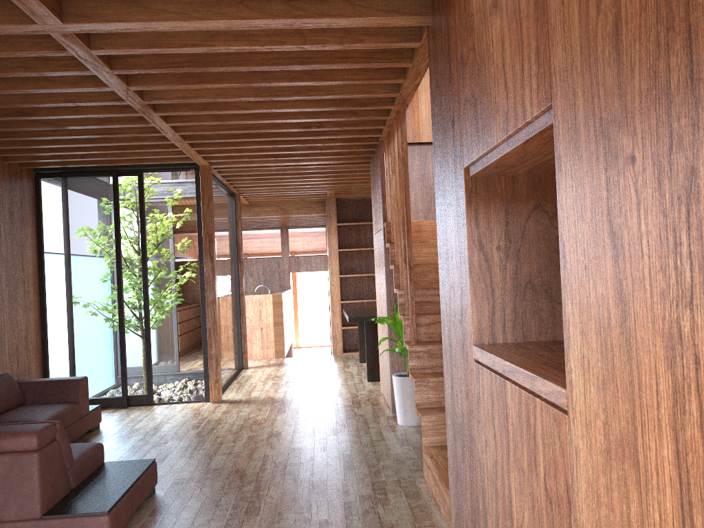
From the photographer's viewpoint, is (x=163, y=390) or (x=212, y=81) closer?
(x=212, y=81)

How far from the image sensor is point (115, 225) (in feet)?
19.2

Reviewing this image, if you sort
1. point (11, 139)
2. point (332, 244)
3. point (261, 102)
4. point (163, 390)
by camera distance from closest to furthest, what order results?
point (261, 102)
point (11, 139)
point (163, 390)
point (332, 244)

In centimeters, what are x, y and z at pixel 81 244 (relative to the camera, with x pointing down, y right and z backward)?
(-22, -269, -584)

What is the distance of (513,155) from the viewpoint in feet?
5.89

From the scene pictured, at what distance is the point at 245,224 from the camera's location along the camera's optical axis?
10.6m

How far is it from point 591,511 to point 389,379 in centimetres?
398

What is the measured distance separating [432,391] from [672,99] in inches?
118

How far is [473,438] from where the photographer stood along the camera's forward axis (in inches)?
88.9

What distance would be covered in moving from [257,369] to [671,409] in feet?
23.8

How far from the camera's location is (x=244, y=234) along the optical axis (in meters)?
11.4

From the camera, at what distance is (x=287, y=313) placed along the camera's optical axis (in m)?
9.98

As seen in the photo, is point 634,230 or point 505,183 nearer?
point 634,230

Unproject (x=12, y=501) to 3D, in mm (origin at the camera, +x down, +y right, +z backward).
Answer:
(1027, -1536, -2676)

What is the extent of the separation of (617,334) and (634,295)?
0.10 metres

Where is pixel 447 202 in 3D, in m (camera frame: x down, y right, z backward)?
(-0.27, 0.35, -2.51)

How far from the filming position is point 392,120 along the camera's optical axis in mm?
4430

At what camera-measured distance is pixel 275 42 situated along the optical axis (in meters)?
2.91

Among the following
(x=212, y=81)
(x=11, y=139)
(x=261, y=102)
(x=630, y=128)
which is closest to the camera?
(x=630, y=128)

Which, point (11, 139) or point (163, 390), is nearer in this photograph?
point (11, 139)

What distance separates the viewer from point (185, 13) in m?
2.58

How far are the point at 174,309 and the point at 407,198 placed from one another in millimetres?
4866

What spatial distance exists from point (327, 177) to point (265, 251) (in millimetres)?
4615
